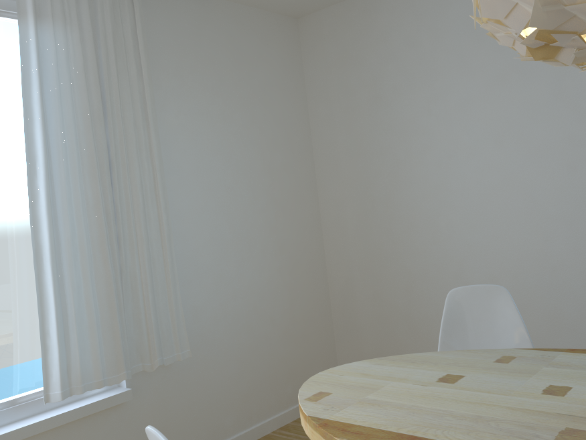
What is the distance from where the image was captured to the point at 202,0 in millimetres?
3537

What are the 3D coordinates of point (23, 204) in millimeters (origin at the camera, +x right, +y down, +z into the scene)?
(-1256, -70, 2726)

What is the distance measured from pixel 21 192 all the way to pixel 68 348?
75 centimetres

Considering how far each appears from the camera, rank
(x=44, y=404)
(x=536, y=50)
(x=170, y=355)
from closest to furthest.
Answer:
(x=536, y=50), (x=44, y=404), (x=170, y=355)

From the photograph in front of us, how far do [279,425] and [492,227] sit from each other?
1.76 metres

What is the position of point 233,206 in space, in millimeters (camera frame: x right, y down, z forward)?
(-364, -85, 3616)

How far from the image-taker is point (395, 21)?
373cm

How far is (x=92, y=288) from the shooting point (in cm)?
275

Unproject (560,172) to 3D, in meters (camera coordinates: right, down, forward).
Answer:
(1.42, -0.25, 3.19)

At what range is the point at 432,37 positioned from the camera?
357cm

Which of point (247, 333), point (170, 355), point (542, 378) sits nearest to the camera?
point (542, 378)

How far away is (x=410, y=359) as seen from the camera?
89.1 inches

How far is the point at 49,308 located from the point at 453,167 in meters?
2.35

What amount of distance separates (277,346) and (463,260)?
1267 millimetres

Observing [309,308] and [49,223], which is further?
[309,308]

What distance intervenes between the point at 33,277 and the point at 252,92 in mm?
1794

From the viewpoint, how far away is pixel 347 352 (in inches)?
166

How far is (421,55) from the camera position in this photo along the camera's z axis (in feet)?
11.9

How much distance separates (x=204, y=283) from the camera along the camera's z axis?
11.2ft

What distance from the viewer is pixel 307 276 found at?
13.5ft

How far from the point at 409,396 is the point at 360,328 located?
7.49 feet

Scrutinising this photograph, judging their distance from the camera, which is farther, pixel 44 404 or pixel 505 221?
pixel 505 221

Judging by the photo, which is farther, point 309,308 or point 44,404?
point 309,308
